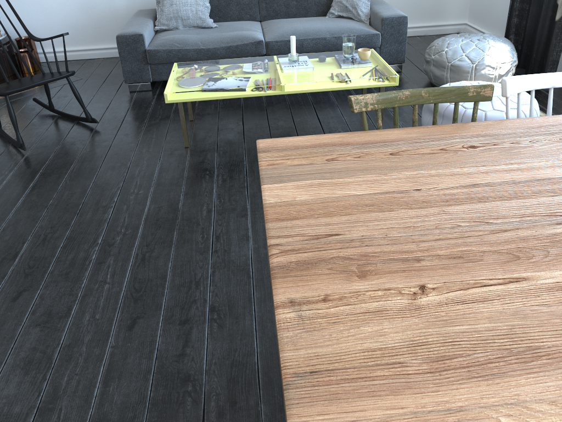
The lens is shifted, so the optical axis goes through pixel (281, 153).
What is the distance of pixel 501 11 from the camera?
4.51m

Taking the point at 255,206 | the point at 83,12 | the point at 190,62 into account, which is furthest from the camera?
the point at 190,62

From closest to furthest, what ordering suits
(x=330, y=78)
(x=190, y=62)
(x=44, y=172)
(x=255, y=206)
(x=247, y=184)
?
(x=255, y=206), (x=247, y=184), (x=44, y=172), (x=330, y=78), (x=190, y=62)

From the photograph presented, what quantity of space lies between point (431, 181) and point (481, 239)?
0.80 ft

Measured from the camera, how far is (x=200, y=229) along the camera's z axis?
7.50 feet

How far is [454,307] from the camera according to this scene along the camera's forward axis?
0.85 metres

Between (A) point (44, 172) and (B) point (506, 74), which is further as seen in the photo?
(B) point (506, 74)

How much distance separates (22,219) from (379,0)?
354cm

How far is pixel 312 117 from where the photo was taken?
340 cm

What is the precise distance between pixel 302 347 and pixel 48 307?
1.47m

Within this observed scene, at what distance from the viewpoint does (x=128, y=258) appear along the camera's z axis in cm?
213

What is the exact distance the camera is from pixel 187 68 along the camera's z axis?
39.7ft

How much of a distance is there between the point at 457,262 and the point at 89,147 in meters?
2.70

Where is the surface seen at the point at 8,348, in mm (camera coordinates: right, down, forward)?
(-967, 693, 1716)

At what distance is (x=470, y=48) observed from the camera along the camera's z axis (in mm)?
3542

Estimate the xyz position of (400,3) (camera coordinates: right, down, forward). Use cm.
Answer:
(125, -156, 505)

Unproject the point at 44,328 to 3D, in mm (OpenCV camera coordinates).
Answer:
(-876, 648, 1791)

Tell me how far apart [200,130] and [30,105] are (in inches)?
62.4

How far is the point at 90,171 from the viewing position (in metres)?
2.85

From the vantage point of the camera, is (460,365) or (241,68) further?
(241,68)

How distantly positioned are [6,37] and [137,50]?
5.37 feet

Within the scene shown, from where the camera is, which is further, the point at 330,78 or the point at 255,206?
the point at 330,78

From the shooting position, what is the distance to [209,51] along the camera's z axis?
3.90 meters
